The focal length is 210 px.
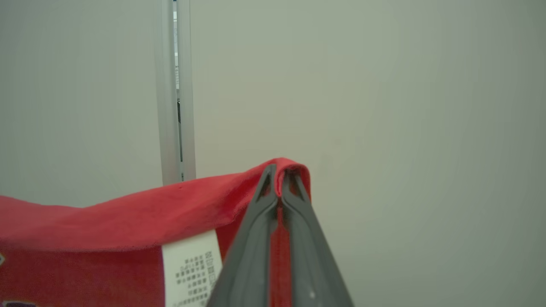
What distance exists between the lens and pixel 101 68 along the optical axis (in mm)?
464

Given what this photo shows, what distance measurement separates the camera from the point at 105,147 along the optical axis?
1.587 feet

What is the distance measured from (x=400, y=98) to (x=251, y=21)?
356 mm

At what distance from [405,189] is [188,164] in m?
0.484

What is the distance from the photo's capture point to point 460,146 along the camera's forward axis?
43.5 centimetres

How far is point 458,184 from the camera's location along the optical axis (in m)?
0.446

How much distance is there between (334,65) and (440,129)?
263 millimetres

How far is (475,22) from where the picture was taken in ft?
1.229

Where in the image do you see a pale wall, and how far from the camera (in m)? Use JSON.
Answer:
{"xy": [384, 107], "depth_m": 0.445}

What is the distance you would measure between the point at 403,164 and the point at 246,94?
37.3cm

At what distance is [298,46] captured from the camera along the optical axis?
0.443m

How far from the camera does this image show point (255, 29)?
0.444m

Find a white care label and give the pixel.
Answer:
(192, 272)

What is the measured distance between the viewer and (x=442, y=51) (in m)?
0.402

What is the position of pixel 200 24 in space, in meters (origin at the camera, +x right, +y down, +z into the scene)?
(-0.156, -0.275, 0.448)

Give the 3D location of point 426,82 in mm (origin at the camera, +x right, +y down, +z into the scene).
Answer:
(320, -145, 428)

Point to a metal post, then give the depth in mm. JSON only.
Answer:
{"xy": [171, 85], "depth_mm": 464}
